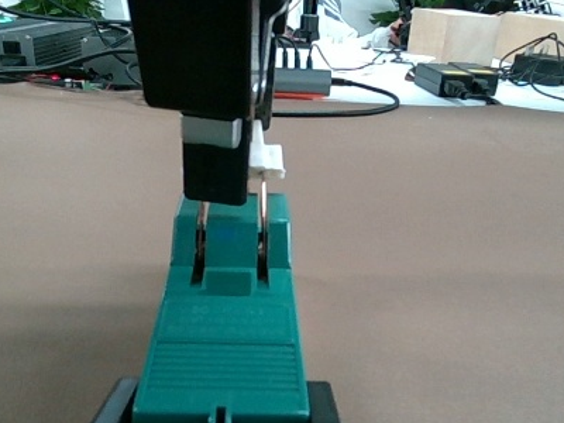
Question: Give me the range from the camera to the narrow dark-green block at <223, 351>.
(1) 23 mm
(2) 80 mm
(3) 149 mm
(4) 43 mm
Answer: (3)

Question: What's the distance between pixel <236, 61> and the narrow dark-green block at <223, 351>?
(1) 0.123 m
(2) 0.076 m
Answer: (2)

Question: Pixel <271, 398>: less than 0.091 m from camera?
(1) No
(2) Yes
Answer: (1)

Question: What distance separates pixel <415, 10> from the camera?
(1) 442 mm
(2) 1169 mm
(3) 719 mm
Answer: (2)

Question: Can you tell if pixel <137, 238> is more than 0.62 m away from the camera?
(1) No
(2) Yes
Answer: (1)

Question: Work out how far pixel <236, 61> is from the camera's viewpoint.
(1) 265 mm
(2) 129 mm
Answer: (2)

